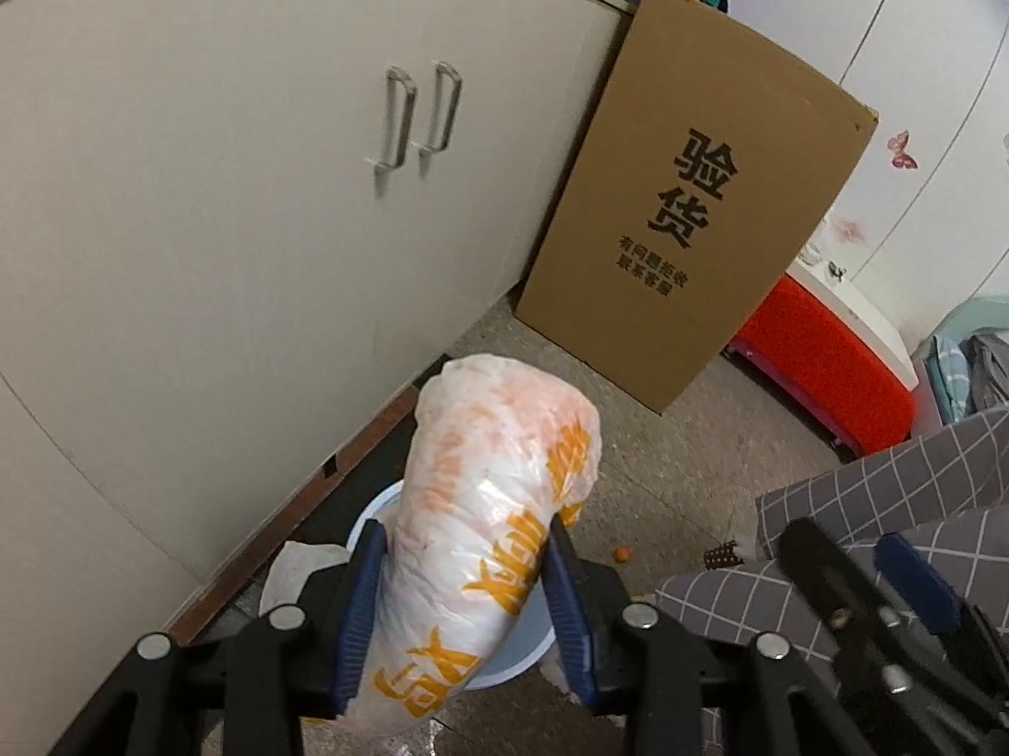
Given the orange-and-white bag at <507, 443> and the tall cardboard box at <717, 151>, the farther one from the lens is the tall cardboard box.
The orange-and-white bag at <507, 443> is approximately thirty-eight millimetres in width.
